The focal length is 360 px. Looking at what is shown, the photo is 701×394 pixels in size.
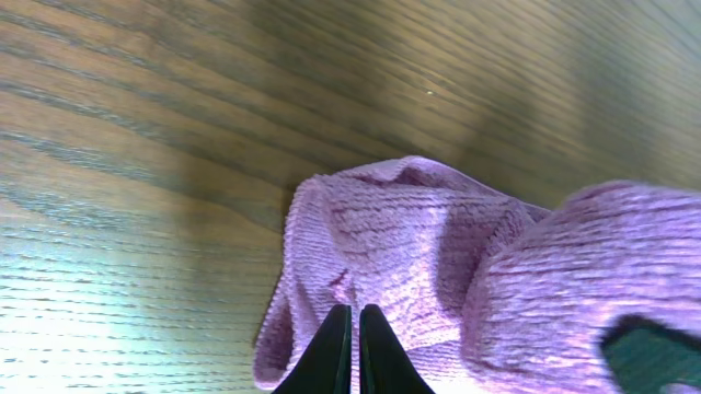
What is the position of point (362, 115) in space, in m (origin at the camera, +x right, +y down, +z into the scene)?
(0.004, -0.037, 0.162)

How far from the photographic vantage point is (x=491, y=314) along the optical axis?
0.117 m

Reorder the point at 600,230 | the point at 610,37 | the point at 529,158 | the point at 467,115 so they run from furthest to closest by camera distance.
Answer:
the point at 610,37 → the point at 529,158 → the point at 467,115 → the point at 600,230

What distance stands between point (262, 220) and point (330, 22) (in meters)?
0.090

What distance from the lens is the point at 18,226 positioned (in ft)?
0.367

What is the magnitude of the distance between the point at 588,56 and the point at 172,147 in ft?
0.838

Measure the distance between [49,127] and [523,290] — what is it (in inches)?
6.30

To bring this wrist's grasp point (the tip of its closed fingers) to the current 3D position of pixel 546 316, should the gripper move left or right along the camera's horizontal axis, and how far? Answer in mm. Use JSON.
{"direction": "right", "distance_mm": 58}

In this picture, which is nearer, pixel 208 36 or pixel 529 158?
pixel 208 36

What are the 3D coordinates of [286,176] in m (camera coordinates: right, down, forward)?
(-0.028, -0.009, 0.149)

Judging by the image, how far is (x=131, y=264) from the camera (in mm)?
126

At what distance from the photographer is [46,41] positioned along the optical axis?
11.2cm

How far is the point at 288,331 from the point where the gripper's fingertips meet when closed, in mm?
61

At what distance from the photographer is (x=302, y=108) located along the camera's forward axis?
0.150 m

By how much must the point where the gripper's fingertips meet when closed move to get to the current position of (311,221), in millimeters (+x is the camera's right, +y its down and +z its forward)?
(-15, -24, 44)

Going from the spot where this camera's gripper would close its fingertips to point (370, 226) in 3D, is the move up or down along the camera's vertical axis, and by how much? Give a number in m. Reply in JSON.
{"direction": "up", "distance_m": 0.023}

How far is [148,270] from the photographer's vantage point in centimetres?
12.9

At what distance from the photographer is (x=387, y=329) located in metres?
0.077

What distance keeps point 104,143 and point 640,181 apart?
338 mm

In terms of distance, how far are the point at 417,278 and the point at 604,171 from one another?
19.1cm

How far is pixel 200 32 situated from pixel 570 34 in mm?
218

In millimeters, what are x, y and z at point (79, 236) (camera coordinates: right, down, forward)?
(-93, 13, 119)

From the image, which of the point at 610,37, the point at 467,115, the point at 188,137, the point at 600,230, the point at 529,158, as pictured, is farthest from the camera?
the point at 610,37

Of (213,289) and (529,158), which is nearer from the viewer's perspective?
(213,289)

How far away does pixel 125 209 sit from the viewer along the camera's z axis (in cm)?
12.4

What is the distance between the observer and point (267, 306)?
5.88 inches
